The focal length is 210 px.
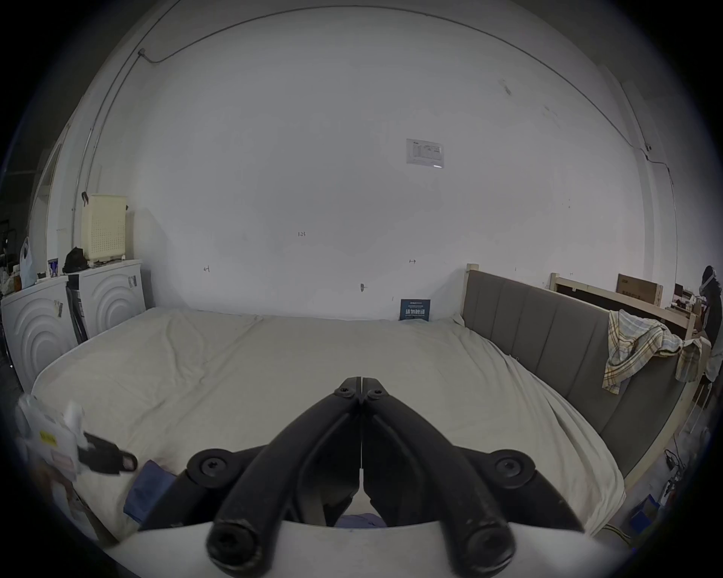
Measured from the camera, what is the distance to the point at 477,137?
3.305ft

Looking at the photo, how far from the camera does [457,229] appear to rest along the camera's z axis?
113.0cm

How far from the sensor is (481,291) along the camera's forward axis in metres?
0.94

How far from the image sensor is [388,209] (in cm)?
109.9

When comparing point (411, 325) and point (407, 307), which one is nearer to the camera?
point (411, 325)

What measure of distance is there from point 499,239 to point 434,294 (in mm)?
561

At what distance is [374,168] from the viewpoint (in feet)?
3.44

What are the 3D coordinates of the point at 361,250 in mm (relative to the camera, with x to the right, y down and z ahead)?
(-1, -208, 1139)

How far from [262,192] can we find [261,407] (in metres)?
1.08

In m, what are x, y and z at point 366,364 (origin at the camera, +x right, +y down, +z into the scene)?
(0.016, 0.258, 0.708)

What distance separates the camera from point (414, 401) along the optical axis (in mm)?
515

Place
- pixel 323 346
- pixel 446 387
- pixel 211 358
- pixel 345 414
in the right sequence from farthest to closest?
1. pixel 323 346
2. pixel 211 358
3. pixel 446 387
4. pixel 345 414

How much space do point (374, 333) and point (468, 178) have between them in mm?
1046

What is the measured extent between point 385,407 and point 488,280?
99.6cm

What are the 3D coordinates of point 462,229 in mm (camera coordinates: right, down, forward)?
(593, -349, 1131)

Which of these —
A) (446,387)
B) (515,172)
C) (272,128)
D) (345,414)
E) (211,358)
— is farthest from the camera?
(515,172)

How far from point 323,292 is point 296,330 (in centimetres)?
29.2

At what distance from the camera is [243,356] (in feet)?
2.21

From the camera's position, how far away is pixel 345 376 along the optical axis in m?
0.63

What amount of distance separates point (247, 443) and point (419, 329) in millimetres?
879

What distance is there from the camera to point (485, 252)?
45.76 inches

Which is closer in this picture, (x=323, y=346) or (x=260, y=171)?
(x=323, y=346)

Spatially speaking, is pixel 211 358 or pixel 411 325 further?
pixel 411 325
